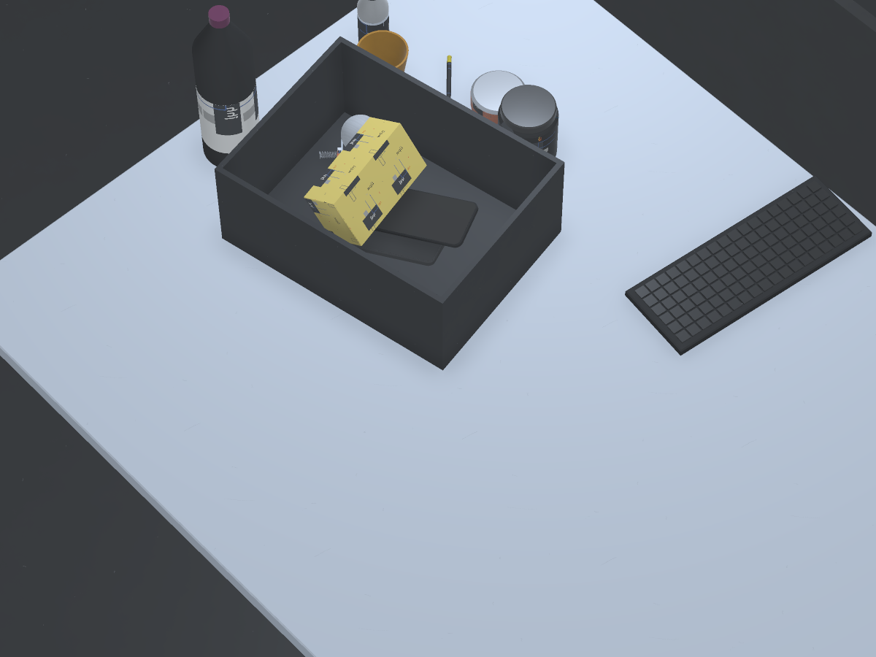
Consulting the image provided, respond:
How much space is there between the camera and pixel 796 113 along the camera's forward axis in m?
4.48

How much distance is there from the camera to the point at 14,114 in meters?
5.55

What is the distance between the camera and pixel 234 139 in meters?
4.37

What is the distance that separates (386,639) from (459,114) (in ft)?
2.61

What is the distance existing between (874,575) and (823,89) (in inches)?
30.30

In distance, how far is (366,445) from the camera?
13.661 feet

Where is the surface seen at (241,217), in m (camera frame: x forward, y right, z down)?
(4.278, -0.284, -0.161)

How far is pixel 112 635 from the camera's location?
4.94m

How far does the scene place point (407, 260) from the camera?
165.39 inches

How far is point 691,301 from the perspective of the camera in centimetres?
428.1

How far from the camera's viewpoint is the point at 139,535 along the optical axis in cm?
504.6

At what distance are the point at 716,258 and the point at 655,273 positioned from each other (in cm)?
9.3

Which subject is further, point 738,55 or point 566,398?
point 738,55

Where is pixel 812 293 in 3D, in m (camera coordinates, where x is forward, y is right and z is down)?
(4.305, 0.545, -0.051)

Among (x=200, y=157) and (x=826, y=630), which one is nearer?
(x=826, y=630)

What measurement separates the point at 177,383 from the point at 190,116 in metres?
1.41

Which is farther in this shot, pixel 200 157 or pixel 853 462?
pixel 200 157
